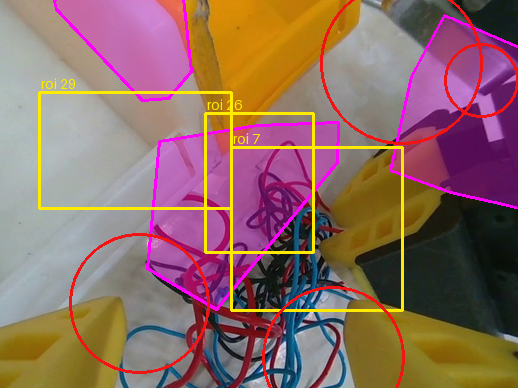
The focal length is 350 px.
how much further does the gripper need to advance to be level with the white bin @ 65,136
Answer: 8.6cm
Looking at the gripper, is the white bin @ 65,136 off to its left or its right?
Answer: Left
